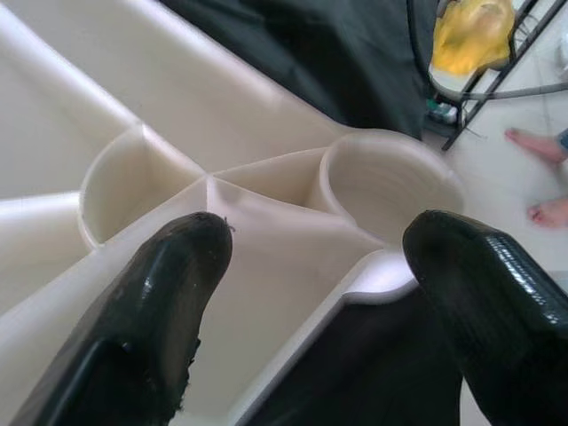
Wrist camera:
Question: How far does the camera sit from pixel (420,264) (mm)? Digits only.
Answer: 95

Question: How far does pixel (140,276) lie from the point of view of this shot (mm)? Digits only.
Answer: 64

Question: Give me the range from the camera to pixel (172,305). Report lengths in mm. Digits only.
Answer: 63

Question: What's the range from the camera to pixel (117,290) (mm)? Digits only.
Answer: 62

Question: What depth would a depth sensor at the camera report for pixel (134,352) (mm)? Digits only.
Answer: 55

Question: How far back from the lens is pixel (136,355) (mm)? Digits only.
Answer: 56

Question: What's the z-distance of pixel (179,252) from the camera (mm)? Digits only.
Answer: 72

